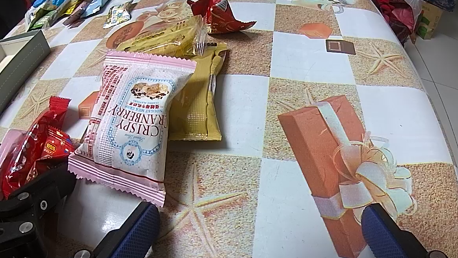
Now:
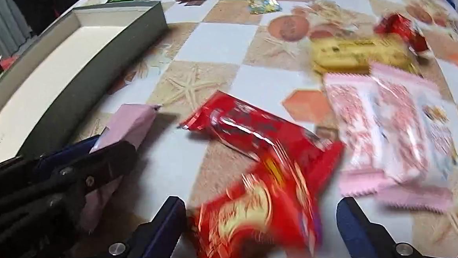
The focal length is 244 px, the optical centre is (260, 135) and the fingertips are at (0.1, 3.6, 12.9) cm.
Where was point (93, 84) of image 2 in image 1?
out of view
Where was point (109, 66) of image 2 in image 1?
[3, 90]
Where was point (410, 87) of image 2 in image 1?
[134, 68]
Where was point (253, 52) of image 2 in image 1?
[84, 64]
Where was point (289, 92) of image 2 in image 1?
[88, 95]
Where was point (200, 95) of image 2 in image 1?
[41, 107]
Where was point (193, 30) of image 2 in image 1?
[61, 51]
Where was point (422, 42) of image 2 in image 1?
[226, 16]
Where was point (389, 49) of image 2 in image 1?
[173, 33]
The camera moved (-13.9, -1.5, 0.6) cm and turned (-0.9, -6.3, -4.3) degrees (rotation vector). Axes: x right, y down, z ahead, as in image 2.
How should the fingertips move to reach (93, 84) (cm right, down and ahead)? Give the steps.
Match in image 1: out of view, so can't triangulate
Depth ≈ 16.2 cm
Right of the camera ≈ -13.7 cm
Down from the camera ≈ -4.2 cm
Offset = (right, down, depth) - fingertips = (-13.7, -4.2, 16.2) - (0.1, 3.6, 12.9) = (-13.8, -7.8, 3.3) cm
Between the fingers? no
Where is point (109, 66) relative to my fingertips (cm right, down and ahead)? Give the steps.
Match in image 1: (3, 90)
Lens distortion: too large to triangulate
Depth ≈ 17.2 cm
Right of the camera ≈ -12.8 cm
Down from the camera ≈ -5.8 cm
Offset = (right, down, depth) - fingertips = (-12.8, -5.8, 17.2) - (0.1, 3.6, 12.9) = (-12.9, -9.4, 4.3) cm
Between the fingers? no
